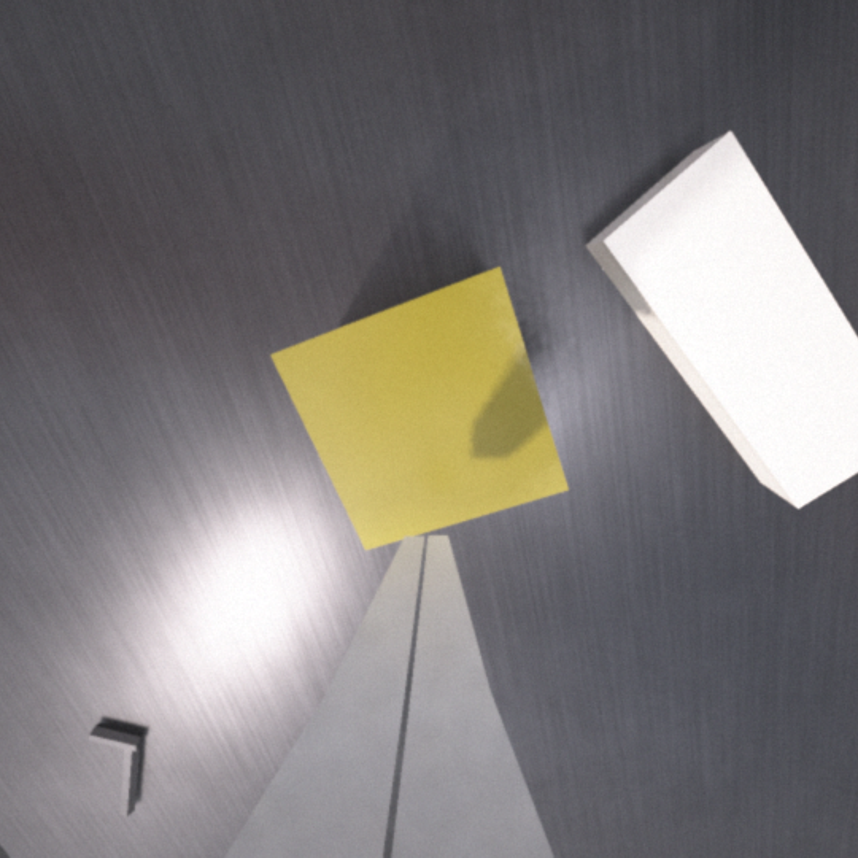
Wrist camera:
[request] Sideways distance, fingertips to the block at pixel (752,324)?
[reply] Right by 9.2 centimeters.
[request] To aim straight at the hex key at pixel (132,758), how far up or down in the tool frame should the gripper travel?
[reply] Down by 17.2 centimeters.
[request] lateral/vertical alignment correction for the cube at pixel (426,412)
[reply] Left by 0.1 centimeters, up by 2.5 centimeters.
